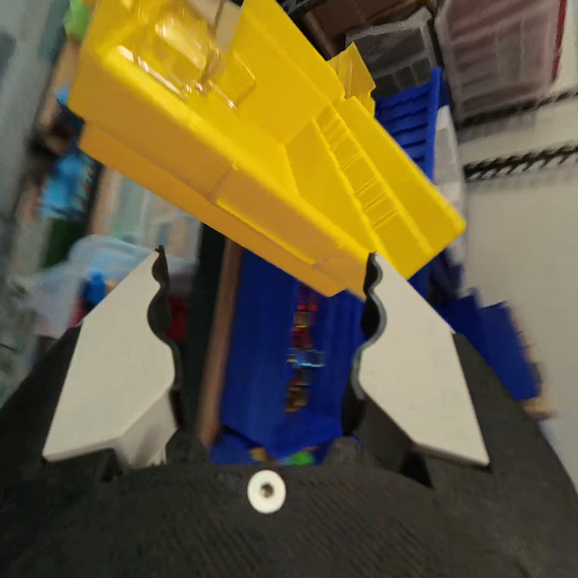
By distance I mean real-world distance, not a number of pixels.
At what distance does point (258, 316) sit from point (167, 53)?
0.900 feet

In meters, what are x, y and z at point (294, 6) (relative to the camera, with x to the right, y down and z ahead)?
(0.006, -0.403, 0.427)

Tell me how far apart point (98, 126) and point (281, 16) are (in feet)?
0.965

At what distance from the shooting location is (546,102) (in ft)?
2.504

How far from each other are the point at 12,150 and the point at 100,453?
1.524m

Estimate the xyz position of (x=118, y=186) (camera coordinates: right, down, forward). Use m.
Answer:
(-0.411, -0.247, 0.707)

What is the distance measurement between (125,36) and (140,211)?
0.550 meters

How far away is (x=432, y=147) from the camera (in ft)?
1.608

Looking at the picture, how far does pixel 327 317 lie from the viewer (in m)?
0.546

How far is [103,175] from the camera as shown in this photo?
0.698m

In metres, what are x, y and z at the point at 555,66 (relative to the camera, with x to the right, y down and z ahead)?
(0.553, -0.468, 0.674)

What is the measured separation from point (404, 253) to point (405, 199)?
0.052m

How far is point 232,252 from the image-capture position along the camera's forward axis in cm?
41.0

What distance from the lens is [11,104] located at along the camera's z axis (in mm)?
1063

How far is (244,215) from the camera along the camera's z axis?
0.526ft

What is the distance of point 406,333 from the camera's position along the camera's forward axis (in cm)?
8.9

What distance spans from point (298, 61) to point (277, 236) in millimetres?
277

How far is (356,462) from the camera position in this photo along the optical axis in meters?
0.059
